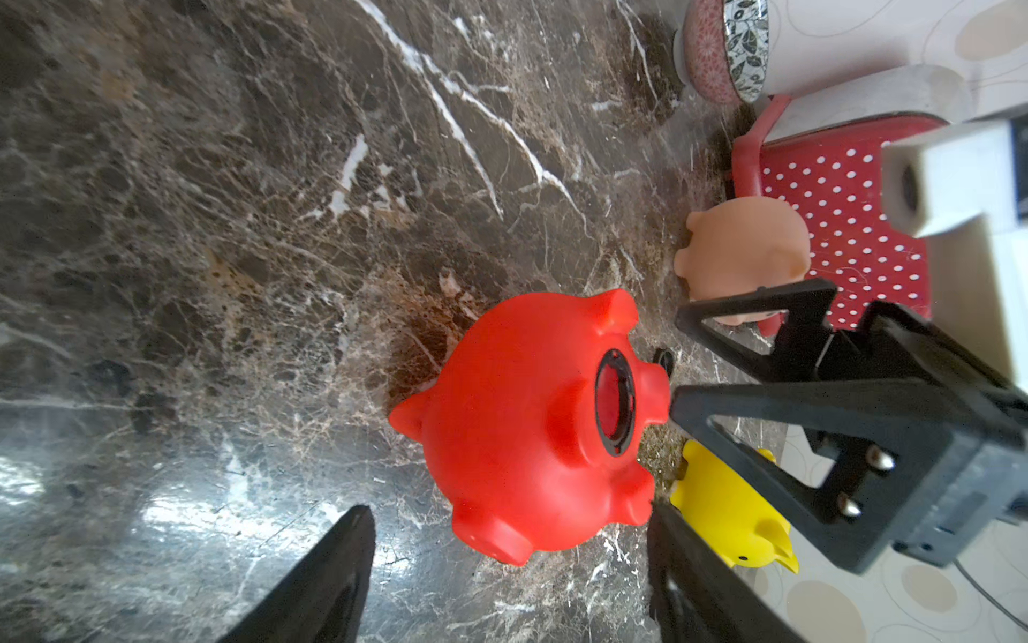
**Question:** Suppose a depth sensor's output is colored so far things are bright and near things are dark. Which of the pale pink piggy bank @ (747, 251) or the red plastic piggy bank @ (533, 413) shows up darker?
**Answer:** the red plastic piggy bank

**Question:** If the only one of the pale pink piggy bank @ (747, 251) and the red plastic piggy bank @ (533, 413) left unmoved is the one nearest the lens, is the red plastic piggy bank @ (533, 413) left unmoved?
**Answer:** yes

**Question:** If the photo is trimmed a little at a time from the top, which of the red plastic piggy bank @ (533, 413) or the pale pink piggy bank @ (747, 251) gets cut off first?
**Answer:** the pale pink piggy bank

